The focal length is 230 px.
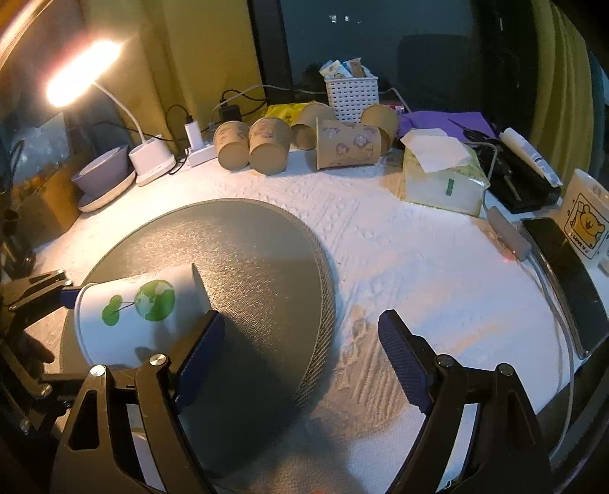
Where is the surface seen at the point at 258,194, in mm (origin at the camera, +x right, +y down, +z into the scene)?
(-55, -68, 286)

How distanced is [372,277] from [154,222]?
28.3cm

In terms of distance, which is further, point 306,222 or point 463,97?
point 463,97

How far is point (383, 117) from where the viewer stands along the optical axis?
11.85 inches

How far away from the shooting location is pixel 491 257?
0.16m

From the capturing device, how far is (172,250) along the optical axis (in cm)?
22.5

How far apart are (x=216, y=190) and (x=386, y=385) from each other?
315 millimetres

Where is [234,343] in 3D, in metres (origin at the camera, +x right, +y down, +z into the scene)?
(-0.045, 0.064, 0.143)

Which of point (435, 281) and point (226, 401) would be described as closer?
point (226, 401)

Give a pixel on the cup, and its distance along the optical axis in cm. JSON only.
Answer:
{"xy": [137, 312], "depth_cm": 9.6}

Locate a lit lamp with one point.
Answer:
[82,74]

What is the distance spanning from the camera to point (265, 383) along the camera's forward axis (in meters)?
0.12

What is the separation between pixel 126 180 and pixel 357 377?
1.764ft

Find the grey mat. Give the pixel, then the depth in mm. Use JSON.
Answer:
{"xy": [263, 266], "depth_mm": 191}

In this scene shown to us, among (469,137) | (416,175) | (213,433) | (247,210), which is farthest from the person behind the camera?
(469,137)

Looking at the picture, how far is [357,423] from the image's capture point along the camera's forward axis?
3.93 inches

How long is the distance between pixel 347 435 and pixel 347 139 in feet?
0.95

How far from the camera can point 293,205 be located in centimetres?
25.5

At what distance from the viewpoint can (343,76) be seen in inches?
13.93

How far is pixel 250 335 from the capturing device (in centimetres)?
14.7
